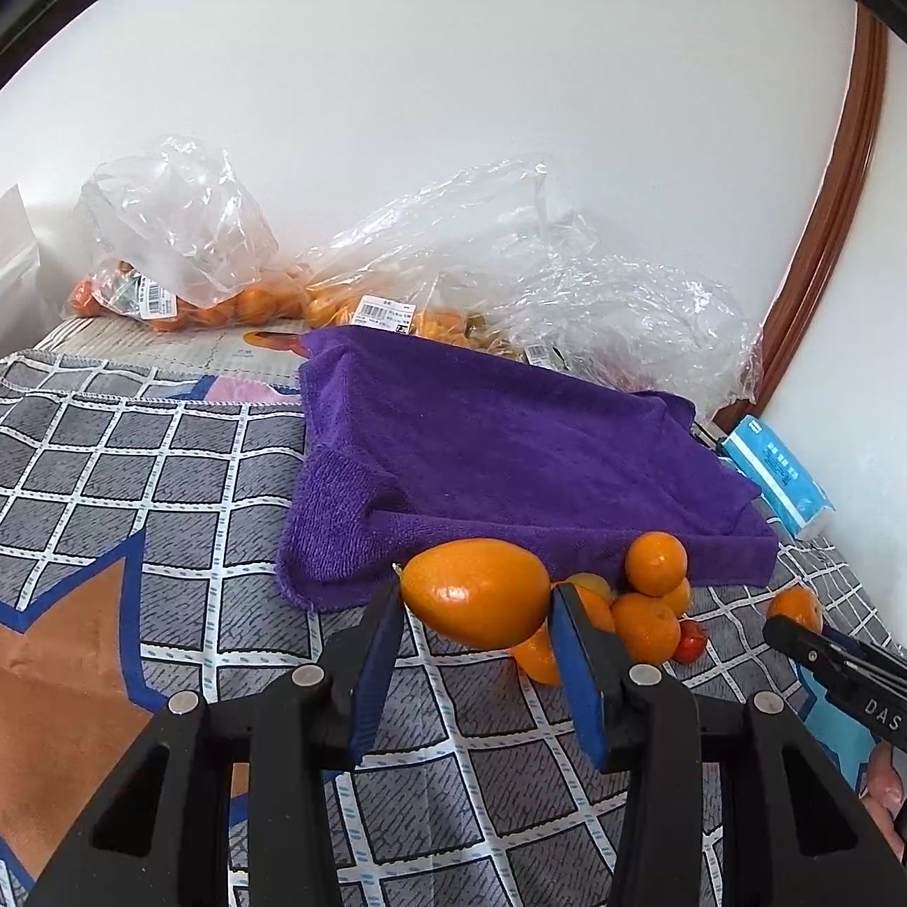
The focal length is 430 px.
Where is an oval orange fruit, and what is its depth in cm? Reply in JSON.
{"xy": [483, 593], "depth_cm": 10.6}
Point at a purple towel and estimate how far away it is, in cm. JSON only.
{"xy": [430, 442], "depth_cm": 26.4}
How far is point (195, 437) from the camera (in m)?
0.20
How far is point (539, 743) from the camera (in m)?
0.14
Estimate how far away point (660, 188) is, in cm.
42.7
